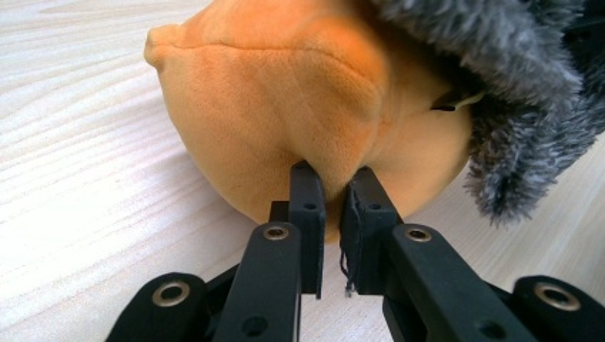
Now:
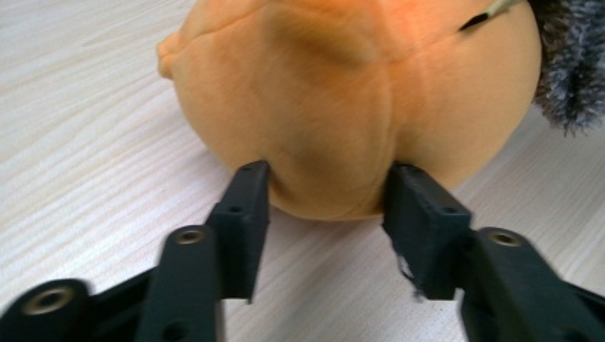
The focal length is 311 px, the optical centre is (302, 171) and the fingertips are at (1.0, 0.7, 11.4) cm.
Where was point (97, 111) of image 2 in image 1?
[51, 87]
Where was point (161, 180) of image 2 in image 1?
[116, 170]
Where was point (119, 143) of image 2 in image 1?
[73, 124]
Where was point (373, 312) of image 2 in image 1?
[307, 315]
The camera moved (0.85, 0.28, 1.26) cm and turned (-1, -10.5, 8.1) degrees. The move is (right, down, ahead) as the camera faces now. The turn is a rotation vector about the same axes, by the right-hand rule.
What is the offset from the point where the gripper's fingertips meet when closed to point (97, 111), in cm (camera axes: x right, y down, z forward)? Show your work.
Same point in image 1: (51, 87)
Lens distortion: small
With the camera's turn undone = (51, 87) rotated by (1, 10.5, -8.1) degrees = (125, 120)
Disparity in x = 125 - 97 = 28 px
Pixels from centre = 125 - 302 = -177 px
Depth = (focal length × move right - pixels from centre × move ahead) / disparity = (311 × 0.85 - (-177) × 1.26) / 28 = (264.35 - (-223.02)) / 28 = 487.37 / 28 = 17.4 cm
Right of the camera = (x - centre x) × depth / focal length = (97 - 302) × 17.4 / 311 = -11.5 cm
Down from the camera = (y - centre y) × depth / focal length = (111 - 171) × 17.4 / 311 = -3.4 cm
Offset = (right, down, depth) - fingertips = (-11.5, -3.4, 17.4) - (1.0, 0.7, 11.4) = (-12.5, -4.1, 6.0) cm
Is that point where the fingertips would close? no
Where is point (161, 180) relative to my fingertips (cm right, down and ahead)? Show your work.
Same point in image 1: (116, 170)
Lens distortion: small
With the camera's turn undone = (116, 170) rotated by (1, 10.5, -8.1) degrees = (188, 185)
Disparity in x = 188 - 161 = 27 px
Pixels from centre = 188 - 302 = -114 px
Depth = (focal length × move right - pixels from centre × move ahead) / disparity = (311 × 0.85 - (-114) × 1.26) / 27 = (264.35 - (-143.64)) / 27 = 407.99 / 27 = 15.1 cm
Right of the camera = (x - centre x) × depth / focal length = (161 - 302) × 15.1 / 311 = -6.8 cm
Down from the camera = (y - centre y) × depth / focal length = (180 - 171) × 15.1 / 311 = 0.4 cm
Offset = (right, down, depth) - fingertips = (-6.8, 0.4, 15.1) - (1.0, 0.7, 11.4) = (-7.8, -0.3, 3.7) cm
Is that point where the fingertips would close? no
